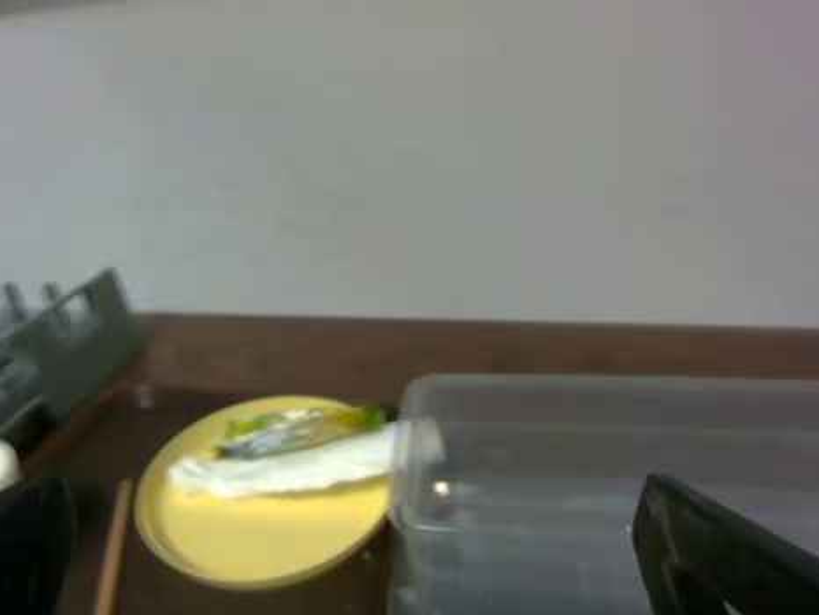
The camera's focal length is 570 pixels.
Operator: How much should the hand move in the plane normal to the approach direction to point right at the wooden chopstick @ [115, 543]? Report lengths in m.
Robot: It's 0.158 metres to the left and 0.230 metres down in the gripper's frame.
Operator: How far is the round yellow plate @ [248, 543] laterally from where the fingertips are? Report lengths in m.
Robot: From here, 0.066 metres to the left.
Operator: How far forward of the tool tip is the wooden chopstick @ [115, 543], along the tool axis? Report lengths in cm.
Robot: Looks like 21.2 centimetres.
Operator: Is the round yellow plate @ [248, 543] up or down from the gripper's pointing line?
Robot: You'd move down.
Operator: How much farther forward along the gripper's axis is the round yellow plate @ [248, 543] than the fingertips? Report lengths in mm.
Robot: Approximately 206 millimetres.
